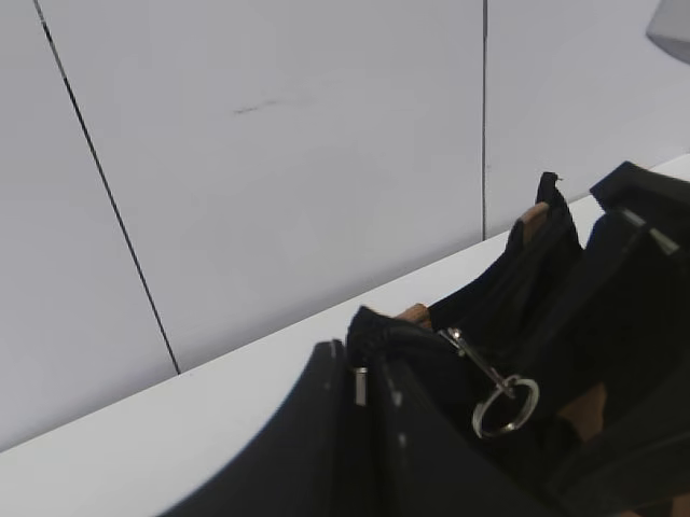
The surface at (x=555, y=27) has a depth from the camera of 56.1 cm.
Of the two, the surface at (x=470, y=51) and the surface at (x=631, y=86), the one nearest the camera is the surface at (x=470, y=51).
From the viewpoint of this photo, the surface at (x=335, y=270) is 57.3 cm away.
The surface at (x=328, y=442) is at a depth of 7.9 cm.
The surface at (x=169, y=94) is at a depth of 41.5 cm.
